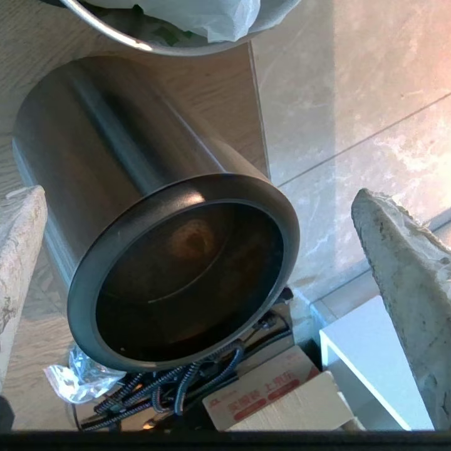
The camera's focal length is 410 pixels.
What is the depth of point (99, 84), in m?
0.423
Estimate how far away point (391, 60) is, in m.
0.696
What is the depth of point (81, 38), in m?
0.480
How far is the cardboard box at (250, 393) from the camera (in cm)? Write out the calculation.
True span ≈ 28.7 cm
Edges: (210, 417), (308, 359)
Span in the image = √((308 - 210)² + (417 - 359)²) = 114 px
Distance = focal length × true span / span in the image = 410 × 28.7 / 114 = 103.2 cm
